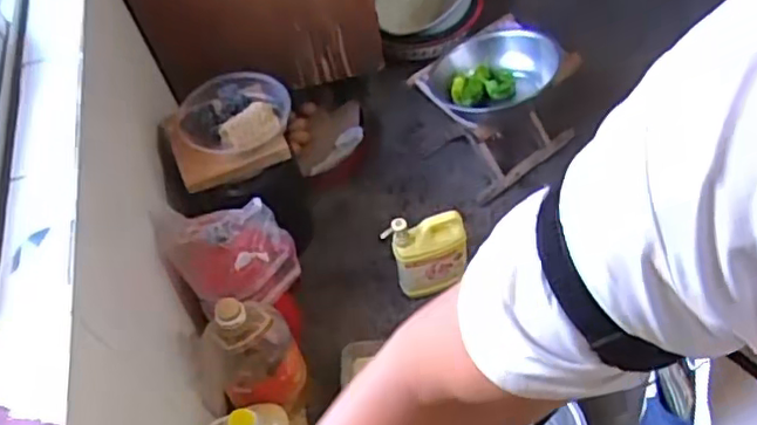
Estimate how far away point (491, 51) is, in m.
1.406
